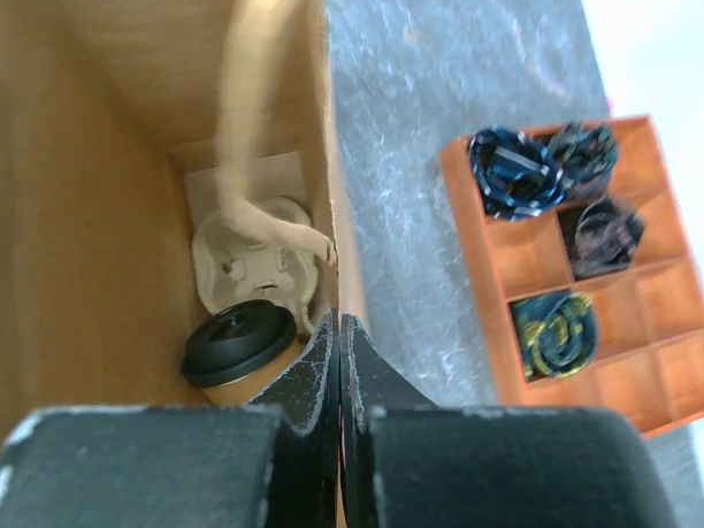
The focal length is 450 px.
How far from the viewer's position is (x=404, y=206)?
0.486 m

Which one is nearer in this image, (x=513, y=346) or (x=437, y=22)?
(x=513, y=346)

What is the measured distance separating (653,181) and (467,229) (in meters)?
0.258

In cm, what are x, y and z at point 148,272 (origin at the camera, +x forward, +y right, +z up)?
(28.0, -12.8, -0.5)

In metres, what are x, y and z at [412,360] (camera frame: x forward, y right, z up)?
(0.463, 0.062, -0.099)

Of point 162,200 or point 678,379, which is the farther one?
point 678,379

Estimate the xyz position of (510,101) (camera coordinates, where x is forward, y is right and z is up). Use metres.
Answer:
(0.543, 0.191, 0.196)

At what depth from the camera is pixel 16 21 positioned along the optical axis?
18.9cm

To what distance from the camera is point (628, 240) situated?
475 millimetres

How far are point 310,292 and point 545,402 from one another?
0.971 feet

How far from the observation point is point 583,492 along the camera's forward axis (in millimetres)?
31

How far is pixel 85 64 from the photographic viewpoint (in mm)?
234

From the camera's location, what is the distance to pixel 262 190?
41.4cm

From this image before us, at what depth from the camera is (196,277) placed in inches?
14.25

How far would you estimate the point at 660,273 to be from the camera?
0.549 metres

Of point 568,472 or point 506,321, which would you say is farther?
point 506,321

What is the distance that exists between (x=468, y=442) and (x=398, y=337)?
0.436 metres

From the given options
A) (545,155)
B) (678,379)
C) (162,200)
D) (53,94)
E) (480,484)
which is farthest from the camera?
(678,379)

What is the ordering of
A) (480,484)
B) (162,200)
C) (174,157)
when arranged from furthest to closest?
(174,157)
(162,200)
(480,484)

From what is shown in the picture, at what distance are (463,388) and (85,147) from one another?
400 mm

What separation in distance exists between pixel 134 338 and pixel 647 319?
50.5 cm

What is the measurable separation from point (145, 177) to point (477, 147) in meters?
0.314

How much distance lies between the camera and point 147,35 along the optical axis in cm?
24.3
